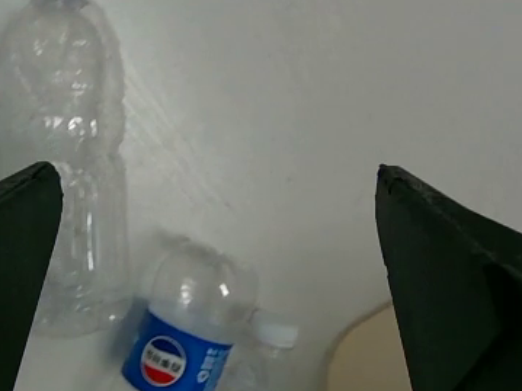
Query: Picture this frame reflected across its horizontal center line. On which side of the plain bottle at x=66, y=151, right or left, does the blue-labelled bottle at x=178, y=355 land?
Result: Right
Query: If I want a cropped picture showing the blue-labelled bottle at x=178, y=355 without the plain bottle at x=66, y=151, should I cut from the left or right side?
Result: Left
